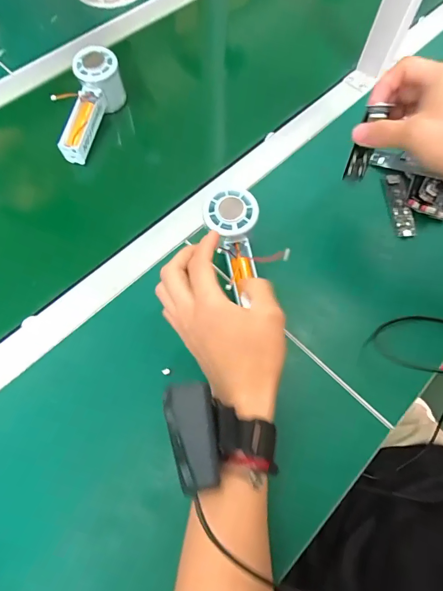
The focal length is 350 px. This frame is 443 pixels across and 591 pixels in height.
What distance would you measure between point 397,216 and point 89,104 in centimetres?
41.8

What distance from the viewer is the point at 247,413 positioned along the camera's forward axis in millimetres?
259

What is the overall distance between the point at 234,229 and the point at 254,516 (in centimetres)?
25.1

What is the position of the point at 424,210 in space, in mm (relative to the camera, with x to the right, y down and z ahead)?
(246, -103, 425)

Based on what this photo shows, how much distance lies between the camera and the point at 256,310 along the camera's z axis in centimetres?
27.5

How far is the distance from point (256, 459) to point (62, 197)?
1.020 metres

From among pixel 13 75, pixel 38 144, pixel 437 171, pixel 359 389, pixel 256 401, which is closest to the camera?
pixel 256 401

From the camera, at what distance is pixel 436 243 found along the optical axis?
430 mm

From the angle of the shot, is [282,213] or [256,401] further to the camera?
[282,213]

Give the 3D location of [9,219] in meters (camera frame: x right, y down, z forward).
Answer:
(-0.606, -0.217, 1.002)

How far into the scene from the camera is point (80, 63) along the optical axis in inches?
17.93

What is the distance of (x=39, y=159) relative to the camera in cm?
96.8

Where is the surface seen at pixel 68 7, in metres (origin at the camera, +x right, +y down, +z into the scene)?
(-0.258, -0.485, 0.591)

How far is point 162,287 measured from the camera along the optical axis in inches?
12.05

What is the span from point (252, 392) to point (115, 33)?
0.605 meters

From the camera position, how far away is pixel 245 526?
9.09 inches

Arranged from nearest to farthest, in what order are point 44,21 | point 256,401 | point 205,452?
point 205,452, point 256,401, point 44,21

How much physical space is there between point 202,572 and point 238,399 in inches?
4.38

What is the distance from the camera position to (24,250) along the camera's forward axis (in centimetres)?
104.6

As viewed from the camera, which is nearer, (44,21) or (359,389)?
(359,389)

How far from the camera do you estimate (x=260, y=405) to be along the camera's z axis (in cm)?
26.3

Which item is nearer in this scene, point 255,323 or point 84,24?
point 255,323

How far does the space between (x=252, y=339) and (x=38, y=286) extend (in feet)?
3.328
